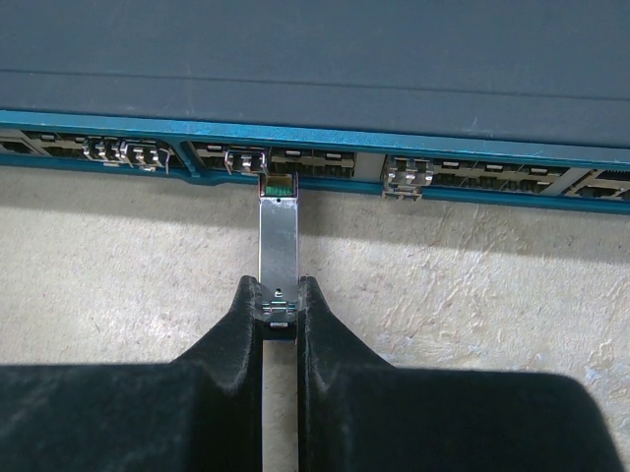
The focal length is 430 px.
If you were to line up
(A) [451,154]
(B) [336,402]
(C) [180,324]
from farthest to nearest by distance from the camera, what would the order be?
1. (C) [180,324]
2. (A) [451,154]
3. (B) [336,402]

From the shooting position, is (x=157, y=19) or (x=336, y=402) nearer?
(x=336, y=402)

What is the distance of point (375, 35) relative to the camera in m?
0.14

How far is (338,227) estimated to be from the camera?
0.555ft

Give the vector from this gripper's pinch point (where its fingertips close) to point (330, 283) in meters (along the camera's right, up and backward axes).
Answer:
(0.017, 0.010, -0.015)

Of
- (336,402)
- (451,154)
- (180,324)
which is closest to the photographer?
(336,402)

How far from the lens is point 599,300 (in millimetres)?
158

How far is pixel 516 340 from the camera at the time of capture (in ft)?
0.51

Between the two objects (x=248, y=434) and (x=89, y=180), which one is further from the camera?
(x=89, y=180)

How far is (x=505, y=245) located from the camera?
165mm

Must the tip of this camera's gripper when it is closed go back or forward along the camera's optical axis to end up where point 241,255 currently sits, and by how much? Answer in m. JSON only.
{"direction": "forward", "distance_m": 0.019}

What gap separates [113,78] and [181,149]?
0.111 feet

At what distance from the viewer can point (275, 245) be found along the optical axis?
0.14 m

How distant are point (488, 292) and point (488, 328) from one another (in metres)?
0.01

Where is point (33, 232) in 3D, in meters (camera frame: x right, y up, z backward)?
(-0.119, 0.001, -0.172)

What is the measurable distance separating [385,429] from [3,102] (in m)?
0.17

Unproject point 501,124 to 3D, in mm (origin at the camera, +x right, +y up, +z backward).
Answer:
(56, 34, -134)

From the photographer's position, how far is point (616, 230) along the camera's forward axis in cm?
16.6

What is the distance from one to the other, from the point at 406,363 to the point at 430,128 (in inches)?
3.17

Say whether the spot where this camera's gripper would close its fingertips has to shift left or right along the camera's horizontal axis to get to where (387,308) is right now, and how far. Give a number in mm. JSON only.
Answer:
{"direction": "right", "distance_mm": 38}

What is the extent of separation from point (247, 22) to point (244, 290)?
0.09 metres

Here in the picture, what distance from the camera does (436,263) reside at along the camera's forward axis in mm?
164

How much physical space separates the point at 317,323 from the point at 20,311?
134mm

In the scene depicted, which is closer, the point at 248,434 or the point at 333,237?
the point at 248,434

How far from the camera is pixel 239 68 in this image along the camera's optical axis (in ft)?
0.47

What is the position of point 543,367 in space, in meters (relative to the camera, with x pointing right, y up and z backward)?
(0.079, -0.046, -0.152)

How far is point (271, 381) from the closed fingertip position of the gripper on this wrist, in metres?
0.03
